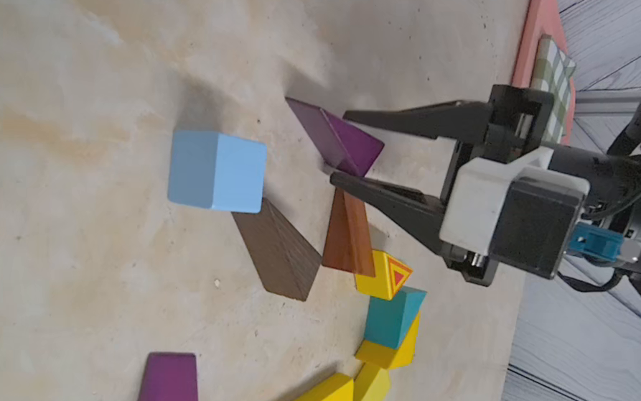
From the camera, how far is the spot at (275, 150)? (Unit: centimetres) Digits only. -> 27
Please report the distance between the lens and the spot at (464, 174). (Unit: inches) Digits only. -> 8
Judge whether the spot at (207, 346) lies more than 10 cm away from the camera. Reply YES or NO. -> YES
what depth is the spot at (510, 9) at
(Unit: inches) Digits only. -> 23
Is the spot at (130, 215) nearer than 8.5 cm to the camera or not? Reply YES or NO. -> NO
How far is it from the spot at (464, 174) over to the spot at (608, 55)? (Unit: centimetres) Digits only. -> 70
